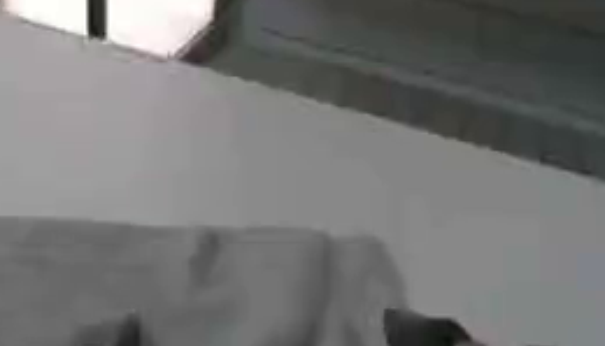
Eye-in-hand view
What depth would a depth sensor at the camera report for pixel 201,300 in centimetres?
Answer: About 24.2 cm
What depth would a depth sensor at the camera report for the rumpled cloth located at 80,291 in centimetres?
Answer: About 23.7 cm
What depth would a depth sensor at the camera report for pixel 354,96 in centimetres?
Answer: About 124.2 cm
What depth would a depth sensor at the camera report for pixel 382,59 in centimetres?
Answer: About 129.1 cm
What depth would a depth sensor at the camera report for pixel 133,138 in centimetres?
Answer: About 31.0 cm
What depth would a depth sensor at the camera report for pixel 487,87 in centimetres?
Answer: About 126.0 cm
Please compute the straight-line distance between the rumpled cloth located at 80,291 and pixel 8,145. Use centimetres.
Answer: About 8.8 cm
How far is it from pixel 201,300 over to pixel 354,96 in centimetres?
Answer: About 102.0 cm
